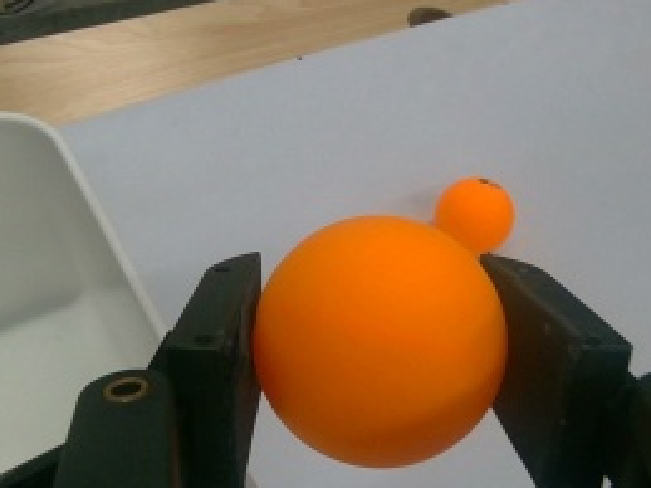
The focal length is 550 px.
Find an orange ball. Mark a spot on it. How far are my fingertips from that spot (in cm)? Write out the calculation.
Where the fingertips would meet: at (363, 301), depth ≈ 11.2 cm
Orange ball: at (476, 207), depth ≈ 26.8 cm
Ahead = object depth − fingertip depth = 26.8 − 11.2 = 15.6 cm
Right of the fingertips ≈ 7.0 cm
Down from the fingertips ≈ -4.4 cm
Distance = √(ahead² + right² + down²) = √(15.6² + 7.0² + (-4.4)²) = 17.7 cm
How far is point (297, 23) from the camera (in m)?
0.41
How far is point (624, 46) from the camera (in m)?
0.43
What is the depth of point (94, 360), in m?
0.23
